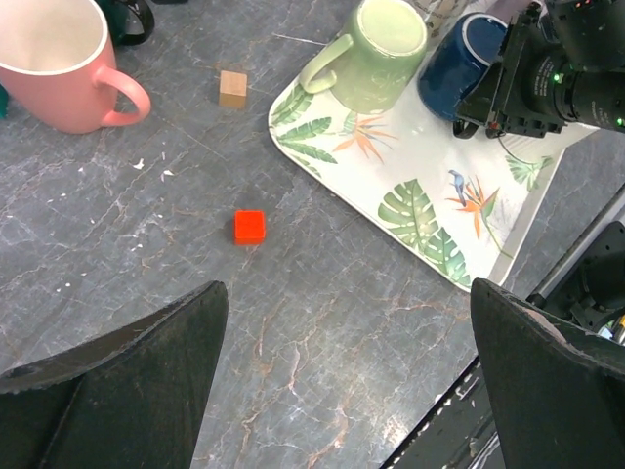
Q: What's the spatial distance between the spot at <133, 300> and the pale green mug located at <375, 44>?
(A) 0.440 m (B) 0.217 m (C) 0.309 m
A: C
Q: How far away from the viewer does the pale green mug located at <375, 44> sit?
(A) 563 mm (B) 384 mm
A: B
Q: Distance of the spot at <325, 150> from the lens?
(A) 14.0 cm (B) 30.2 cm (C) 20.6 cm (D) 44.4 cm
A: D
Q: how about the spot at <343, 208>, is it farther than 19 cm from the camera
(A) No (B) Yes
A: B
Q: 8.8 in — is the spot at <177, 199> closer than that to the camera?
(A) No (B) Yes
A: A
